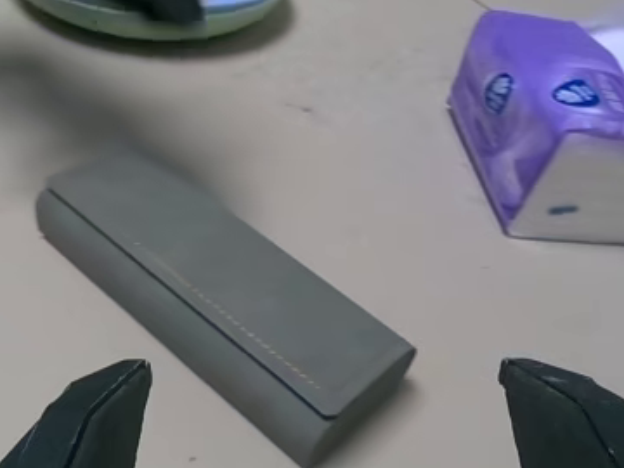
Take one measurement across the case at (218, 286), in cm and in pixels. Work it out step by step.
Actual size ≈ 5.8 cm
Edges: (166, 346), (264, 236)
Size in the image = √((264 − 166)² + (346 − 236)²) = 147 px
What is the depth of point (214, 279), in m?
0.247
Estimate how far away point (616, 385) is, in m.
0.275
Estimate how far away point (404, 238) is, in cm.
31.9
